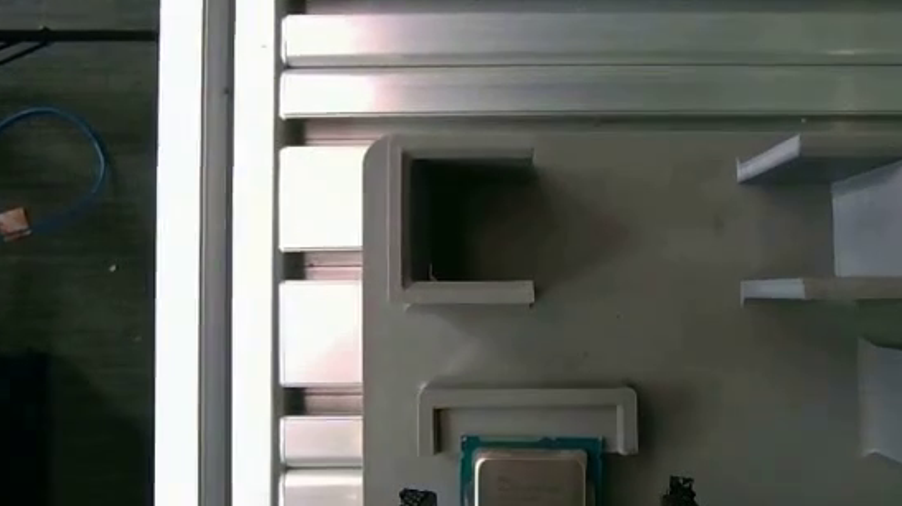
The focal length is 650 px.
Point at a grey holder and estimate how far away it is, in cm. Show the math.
Location: (883, 180)
Opposite edges: (838, 135), (842, 298)
Span in the image = sqrt((842 - 838)^2 + (298 - 135)^2) = 163 px
True span: about 3.8 cm
Distance from the camera = focal length * true span / span in the image = 650 * 3.8 / 163 = 15.2 cm
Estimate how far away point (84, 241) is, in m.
1.05
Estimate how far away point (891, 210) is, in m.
0.16
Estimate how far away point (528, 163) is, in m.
0.16
